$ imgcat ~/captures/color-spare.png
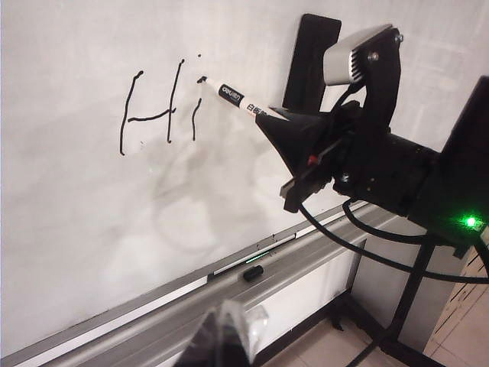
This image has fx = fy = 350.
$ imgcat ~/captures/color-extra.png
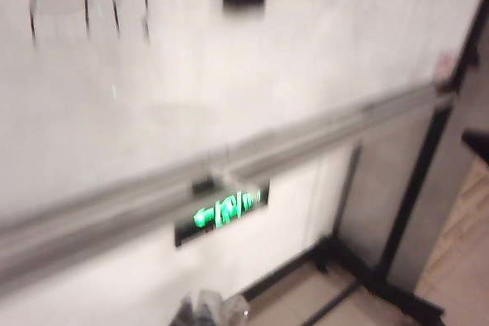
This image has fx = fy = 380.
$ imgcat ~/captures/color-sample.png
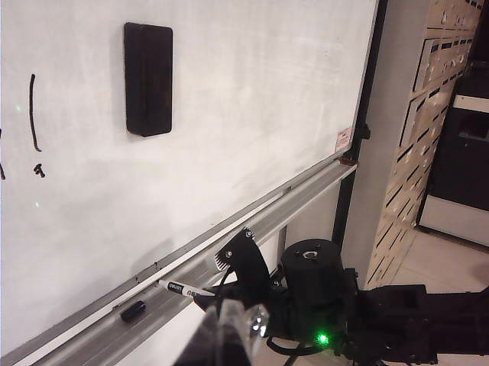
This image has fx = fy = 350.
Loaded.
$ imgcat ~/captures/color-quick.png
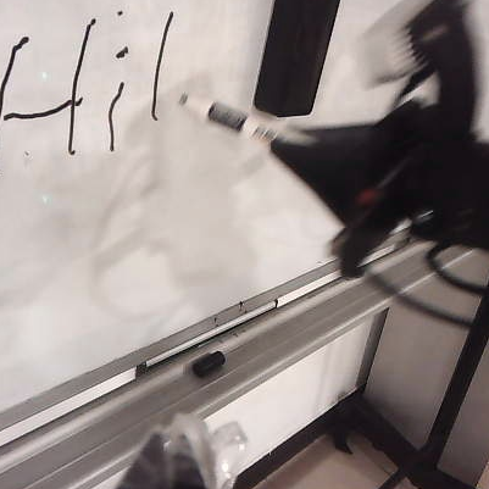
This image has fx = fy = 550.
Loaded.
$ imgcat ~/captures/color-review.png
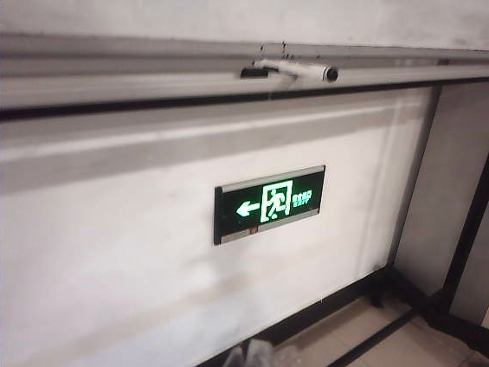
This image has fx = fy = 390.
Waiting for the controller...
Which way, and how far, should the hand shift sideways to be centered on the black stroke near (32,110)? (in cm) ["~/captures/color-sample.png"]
Left by 20 centimeters.

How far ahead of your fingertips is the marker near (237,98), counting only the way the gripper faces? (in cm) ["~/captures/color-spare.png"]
Approx. 27 centimeters.

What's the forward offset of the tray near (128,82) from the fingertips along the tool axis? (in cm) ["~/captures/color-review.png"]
Approx. 29 centimeters.

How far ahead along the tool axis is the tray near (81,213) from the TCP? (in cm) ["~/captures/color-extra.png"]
Approx. 32 centimeters.

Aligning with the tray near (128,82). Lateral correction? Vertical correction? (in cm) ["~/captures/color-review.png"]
Left by 13 centimeters, up by 1 centimeter.

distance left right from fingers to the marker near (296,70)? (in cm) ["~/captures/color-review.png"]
Right by 2 centimeters.

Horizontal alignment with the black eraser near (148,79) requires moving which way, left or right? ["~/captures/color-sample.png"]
Left.

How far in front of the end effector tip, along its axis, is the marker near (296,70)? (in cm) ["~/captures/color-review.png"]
Approx. 41 centimeters.

